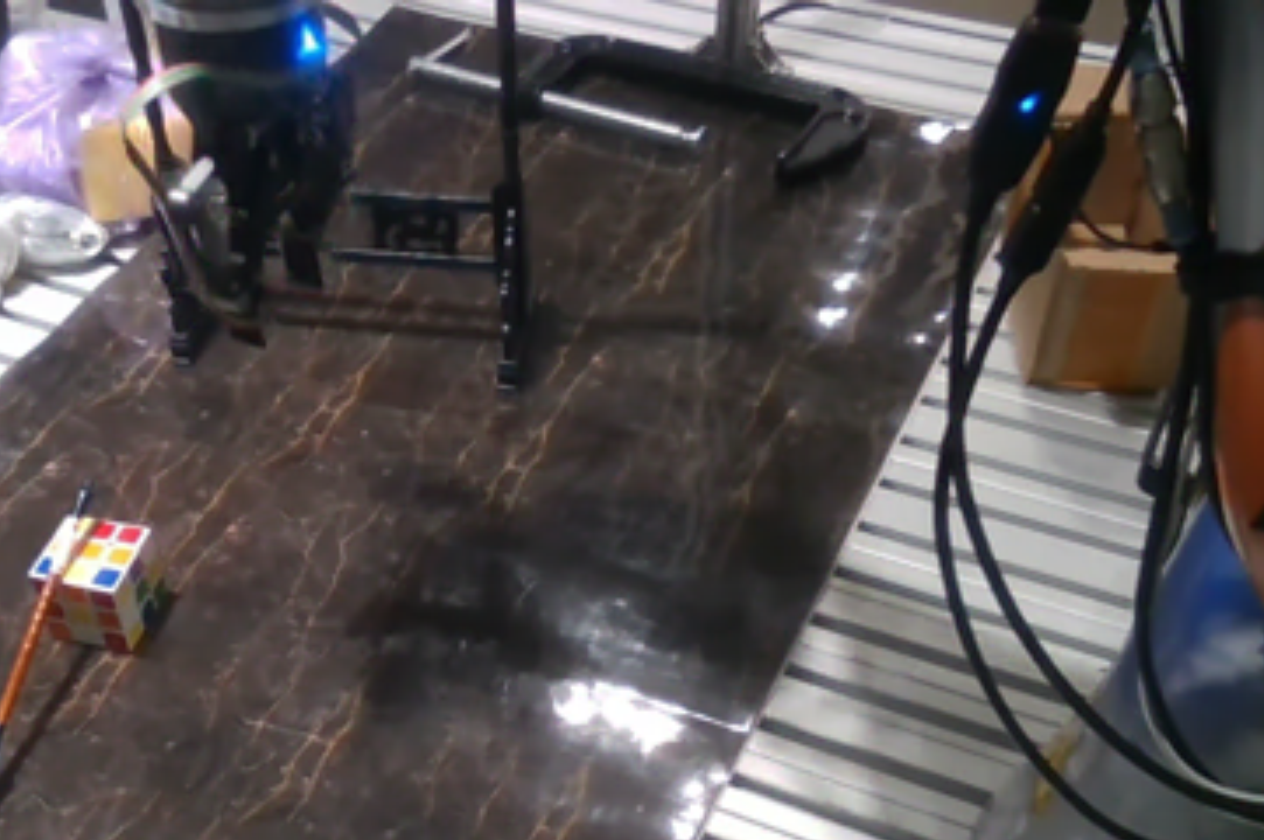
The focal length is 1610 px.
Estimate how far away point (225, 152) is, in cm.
73.1
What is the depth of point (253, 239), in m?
0.763
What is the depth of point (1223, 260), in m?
0.495
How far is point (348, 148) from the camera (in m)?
0.819
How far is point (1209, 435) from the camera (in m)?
0.518
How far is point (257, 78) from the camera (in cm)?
70.5
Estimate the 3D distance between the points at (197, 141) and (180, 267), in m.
0.060
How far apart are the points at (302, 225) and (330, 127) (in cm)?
5.2
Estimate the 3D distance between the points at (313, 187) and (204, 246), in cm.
8.9
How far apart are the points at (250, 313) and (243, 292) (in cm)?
1.6
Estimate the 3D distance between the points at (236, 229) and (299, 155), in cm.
4.9
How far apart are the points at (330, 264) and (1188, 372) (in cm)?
45.9
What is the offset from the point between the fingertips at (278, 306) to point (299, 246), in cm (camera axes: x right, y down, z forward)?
1.0, -3.3, 1.1
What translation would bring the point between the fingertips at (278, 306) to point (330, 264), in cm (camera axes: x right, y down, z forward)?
2.6, -2.4, 1.0
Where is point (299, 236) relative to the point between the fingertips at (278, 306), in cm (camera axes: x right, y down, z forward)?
1.0, -3.8, 0.6
